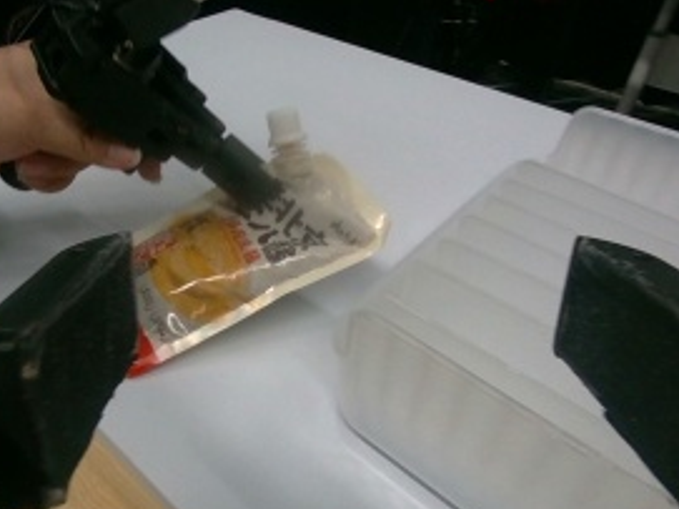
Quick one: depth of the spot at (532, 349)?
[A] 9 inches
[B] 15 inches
[A] 9 inches
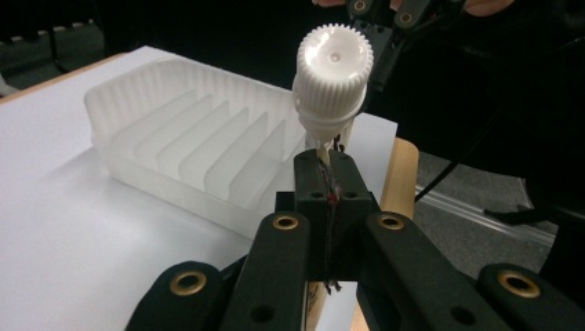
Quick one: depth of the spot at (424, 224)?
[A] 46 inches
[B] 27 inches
[A] 46 inches
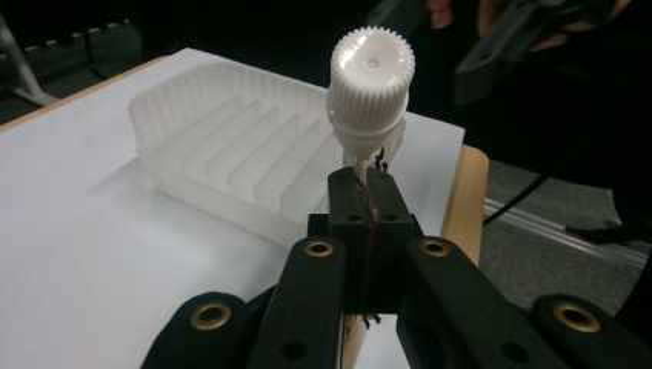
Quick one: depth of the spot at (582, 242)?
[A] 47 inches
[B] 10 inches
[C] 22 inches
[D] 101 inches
[A] 47 inches
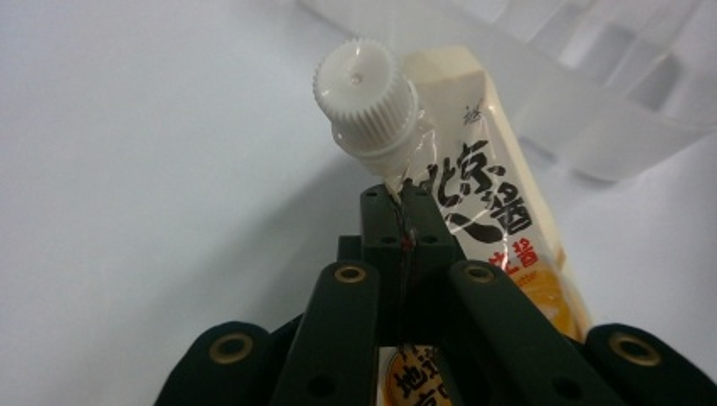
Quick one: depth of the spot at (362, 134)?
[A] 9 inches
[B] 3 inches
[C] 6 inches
[B] 3 inches
